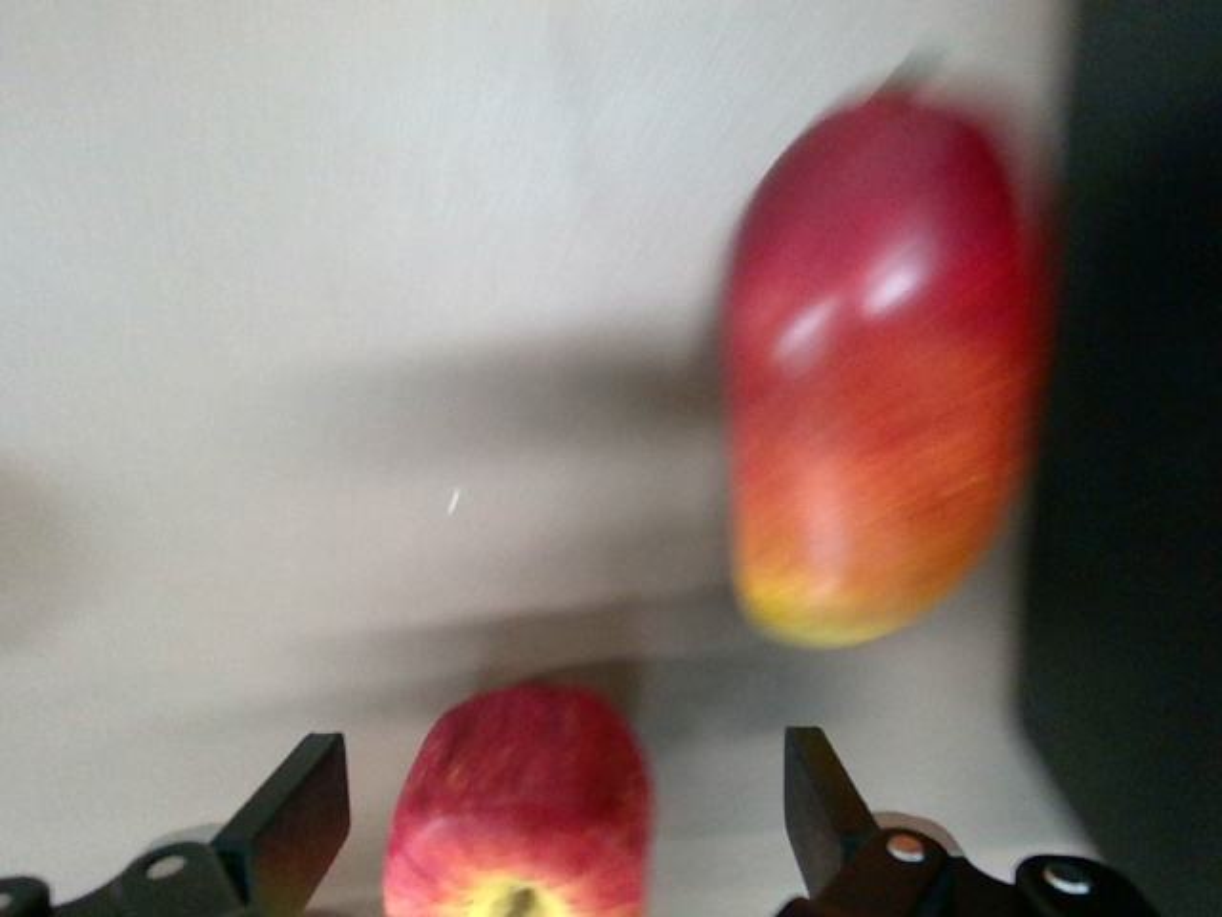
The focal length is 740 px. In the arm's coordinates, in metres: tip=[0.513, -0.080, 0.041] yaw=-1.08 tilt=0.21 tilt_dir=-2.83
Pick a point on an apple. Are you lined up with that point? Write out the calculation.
Apple: pixel (516, 805)
Spot straight below the gripper: (586, 635)
Offset right in the picture ~ -0.012 m
Offset up in the picture ~ -0.010 m
Picture right, in the arm's axes = (cos(yaw), sin(yaw)) = (cos(-1.08), sin(-1.08)) = (0.471, -0.882)
Picture up, in the arm's axes = (-sin(yaw), cos(yaw)) = (0.882, 0.471)
Move = offset right * picture right + offset up * picture up = -0.012 * (0.471, -0.882) + (-0.010) * (0.882, 0.471) = (-0.014, 0.006) m
Target = tip + move = (0.513, -0.080) + (-0.014, 0.006) = (0.499, -0.074) m
Distance to move = sqrt((-0.014)**2 + 0.006**2) = 0.015 m
Lined up (within 0.02 m)? 0.015 < 0.02, so yes
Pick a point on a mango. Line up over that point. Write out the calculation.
Mango: pixel (881, 375)
Spot straight below the gripper: (586, 635)
Offset right in the picture ~ 0.059 m
Offset up in the picture ~ 0.083 m
Picture right, in the arm's axes = (cos(yaw), sin(yaw)) = (cos(-1.08), sin(-1.08)) = (0.471, -0.882)
Picture up, in the arm's axes = (-sin(yaw), cos(yaw)) = (0.882, 0.471)
Move = offset right * picture right + offset up * picture up = 0.059 * (0.471, -0.882) + 0.083 * (0.882, 0.471) = (0.101, -0.013) m
Target = tip + move = (0.513, -0.080) + (0.101, -0.013) = (0.614, -0.093) m
Distance to move = sqrt(0.101**2 + (-0.013)**2) = 0.102 m
Lined up before the move (within 0.02 m)? 0.102 >= 0.02, so no
